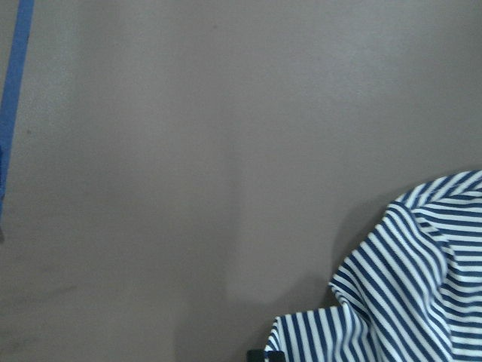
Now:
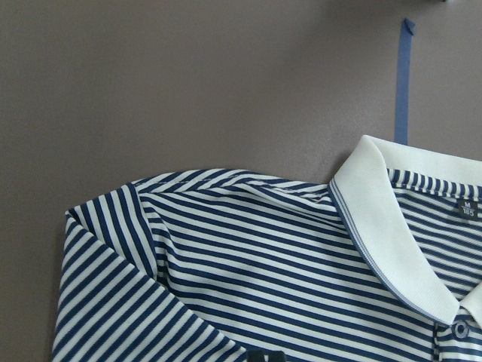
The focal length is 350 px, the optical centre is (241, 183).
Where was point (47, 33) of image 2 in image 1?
[272, 71]
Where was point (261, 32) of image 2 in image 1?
[458, 24]
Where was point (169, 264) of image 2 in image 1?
[456, 270]
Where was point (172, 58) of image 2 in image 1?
[387, 70]
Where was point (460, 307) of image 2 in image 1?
out of view
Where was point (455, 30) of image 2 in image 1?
out of view
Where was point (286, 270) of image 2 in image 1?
out of view
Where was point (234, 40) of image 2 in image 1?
[436, 38]
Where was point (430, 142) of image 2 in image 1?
out of view
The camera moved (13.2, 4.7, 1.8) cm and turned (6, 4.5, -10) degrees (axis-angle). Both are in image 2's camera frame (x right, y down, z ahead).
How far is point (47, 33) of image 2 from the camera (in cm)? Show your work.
In image 1: (272, 71)
Lens distortion: small
Without the rotation = (272, 71) rotated by (-6, -4.5, 10) degrees = (259, 115)
Disparity in x = 259 - 47 = 212 px
Pixels from centre = 259 - 241 = 18 px
Depth = (focal length · move right - pixels from centre · move ahead) / disparity = (350 · 13.2 - 18 · 1.8) / 212 = (4620 - 32.4) / 212 = 4587.6 / 212 = 21.6 cm
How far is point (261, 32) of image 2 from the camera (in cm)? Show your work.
In image 1: (458, 24)
Lens distortion: small
Without the rotation = (458, 24) rotated by (-6, -4.5, 10) degrees = (434, 106)
Disparity in x = 434 - 261 = 173 px
Pixels from centre = 434 - 241 = 193 px
Depth = (focal length · move right - pixels from centre · move ahead) / disparity = (350 · 13.2 - 193 · 1.8) / 173 = (4620 - 347.4) / 173 = 4272.6 / 173 = 24.7 cm
